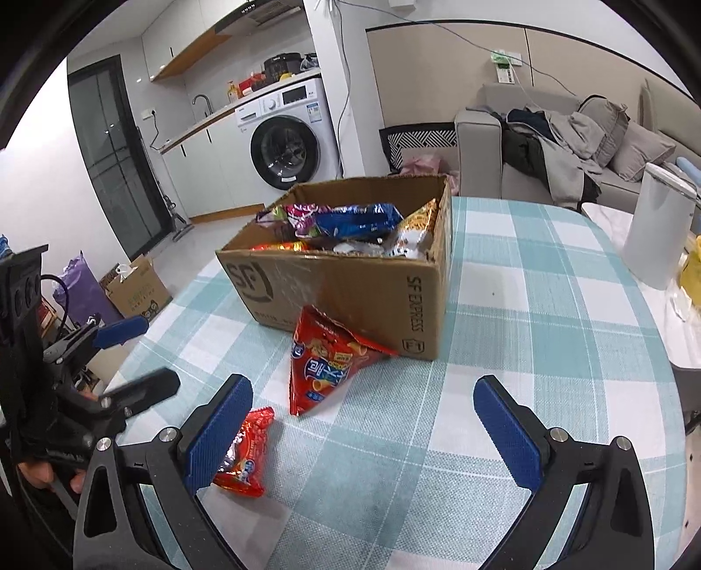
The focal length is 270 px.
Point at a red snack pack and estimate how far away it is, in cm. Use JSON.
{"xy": [327, 353], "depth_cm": 21.1}
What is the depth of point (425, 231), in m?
0.225
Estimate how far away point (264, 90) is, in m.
1.250
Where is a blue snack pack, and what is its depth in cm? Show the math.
Pixel: (346, 222)
Edge pixels: (358, 205), (360, 239)
Span in pixels = √((360 − 358)² + (239 − 205)²) = 34 px
True span ≈ 3.0 cm
Depth = focal length × true span ÷ span in pixels = 270 × 3.0 ÷ 34 = 23.8 cm
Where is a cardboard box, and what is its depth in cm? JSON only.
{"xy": [388, 299], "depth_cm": 19.7}
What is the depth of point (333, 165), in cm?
159.4
